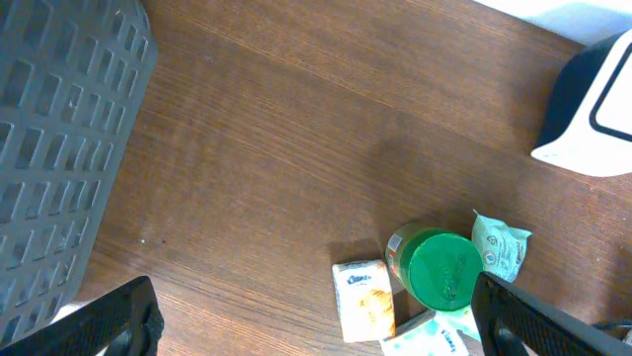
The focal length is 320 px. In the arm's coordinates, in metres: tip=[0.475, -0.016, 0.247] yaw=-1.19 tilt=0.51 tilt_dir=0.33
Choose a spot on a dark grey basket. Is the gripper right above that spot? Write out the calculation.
Dark grey basket: pixel (80, 52)
Where the gripper would land: (309, 223)
Error right in the image ~ -0.167 m
Error up in the image ~ 0.130 m
Image right, in the arm's axes = (cos(yaw), sin(yaw)) = (cos(-1.19), sin(-1.19)) = (0.372, -0.928)
Image up, in the arm's axes = (-sin(yaw), cos(yaw)) = (0.928, 0.372)
Move = error right * image right + error up * image up = -0.167 * (0.372, -0.928) + 0.130 * (0.928, 0.372) = (0.059, 0.203) m
Goal = tip + move = (0.475, -0.016) + (0.059, 0.203) = (0.534, 0.187) m
Length of the move = sqrt(0.059**2 + 0.203**2) = 0.211 m
Lined up (within 0.02 m)? 0.211 >= 0.02, so no
